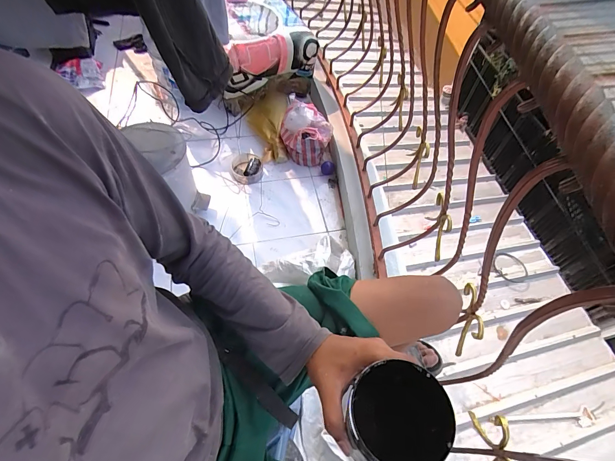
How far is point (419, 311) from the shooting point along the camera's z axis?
20.39 inches

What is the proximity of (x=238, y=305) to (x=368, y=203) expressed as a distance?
845 millimetres

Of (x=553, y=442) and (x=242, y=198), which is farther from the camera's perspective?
(x=553, y=442)

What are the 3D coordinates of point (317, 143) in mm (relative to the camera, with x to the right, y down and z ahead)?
(42, -379, 1424)

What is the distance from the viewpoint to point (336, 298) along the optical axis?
471 millimetres

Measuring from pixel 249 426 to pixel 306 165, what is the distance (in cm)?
119.8

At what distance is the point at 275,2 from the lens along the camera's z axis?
1569 mm

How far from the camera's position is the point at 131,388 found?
1.001ft

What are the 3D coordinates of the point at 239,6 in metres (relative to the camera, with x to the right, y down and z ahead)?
(-0.376, -1.240, 1.817)

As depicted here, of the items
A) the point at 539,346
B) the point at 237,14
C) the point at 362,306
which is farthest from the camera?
the point at 539,346

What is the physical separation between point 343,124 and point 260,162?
0.399 m

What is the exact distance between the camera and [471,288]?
0.736 m

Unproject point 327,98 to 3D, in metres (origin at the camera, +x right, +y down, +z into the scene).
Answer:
(0.103, -0.674, 1.672)

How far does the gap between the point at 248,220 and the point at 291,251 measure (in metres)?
0.229

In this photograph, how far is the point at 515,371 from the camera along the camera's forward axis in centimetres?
213.9

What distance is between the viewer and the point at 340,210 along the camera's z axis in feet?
4.592

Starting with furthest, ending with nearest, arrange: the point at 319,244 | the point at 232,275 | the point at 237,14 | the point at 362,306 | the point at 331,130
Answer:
1. the point at 237,14
2. the point at 331,130
3. the point at 319,244
4. the point at 362,306
5. the point at 232,275

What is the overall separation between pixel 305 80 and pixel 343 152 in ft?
1.677

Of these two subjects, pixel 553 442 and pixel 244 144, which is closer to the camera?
pixel 244 144

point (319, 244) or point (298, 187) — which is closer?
point (319, 244)

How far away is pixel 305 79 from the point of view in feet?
5.346

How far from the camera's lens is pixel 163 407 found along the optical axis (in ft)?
1.074

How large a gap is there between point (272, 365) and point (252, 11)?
1892 mm
